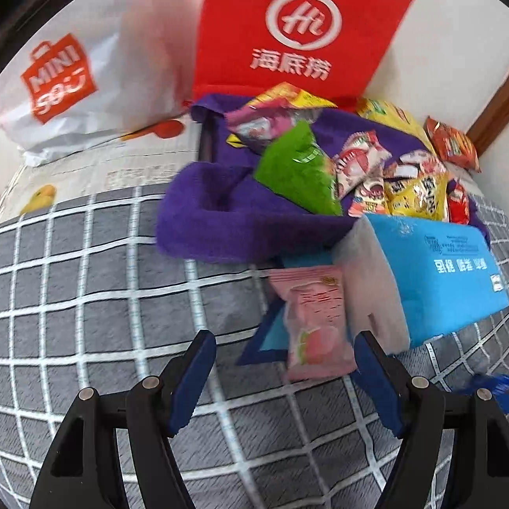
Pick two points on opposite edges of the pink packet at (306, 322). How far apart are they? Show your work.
True span ≈ 3.8 cm
Opposite edges: (285, 326), (345, 316)
Span in the image = √((345 − 285)² + (326 − 316)²) = 61 px
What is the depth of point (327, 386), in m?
0.139
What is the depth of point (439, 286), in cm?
12.6
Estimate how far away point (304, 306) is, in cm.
14.6
